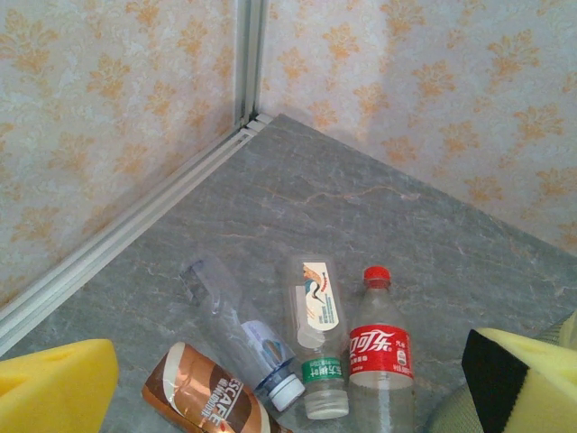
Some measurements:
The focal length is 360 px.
Q1. I'd like the distance from the camera to pixel (182, 205). No need to be exact.
A1. 49 cm

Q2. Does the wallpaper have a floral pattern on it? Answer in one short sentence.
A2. Yes, the wallpaper has a floral pattern.

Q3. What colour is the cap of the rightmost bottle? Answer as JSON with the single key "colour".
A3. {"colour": "red"}

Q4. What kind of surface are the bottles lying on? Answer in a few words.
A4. A grey, marble-patterned surface

Q5. Give me the direct distance from pixel (472, 247) to the red-capped bottle at (379, 346). No need to be exact.
A5. 26 cm

Q6. What is the depth value of the red-capped bottle at (379, 346)? No need to be exact.
A6. 34 cm

